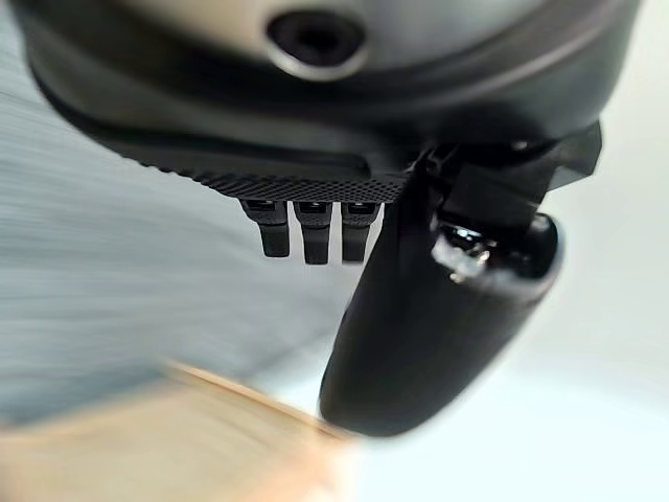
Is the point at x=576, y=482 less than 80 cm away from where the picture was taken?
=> Yes.
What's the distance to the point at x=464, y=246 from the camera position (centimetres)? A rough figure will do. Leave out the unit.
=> 7
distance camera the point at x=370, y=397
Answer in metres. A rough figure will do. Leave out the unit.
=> 0.08
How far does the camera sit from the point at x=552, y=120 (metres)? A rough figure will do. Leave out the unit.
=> 0.05
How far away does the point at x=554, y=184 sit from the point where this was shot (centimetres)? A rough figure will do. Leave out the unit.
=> 7
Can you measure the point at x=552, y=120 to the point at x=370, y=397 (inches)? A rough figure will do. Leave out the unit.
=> 3
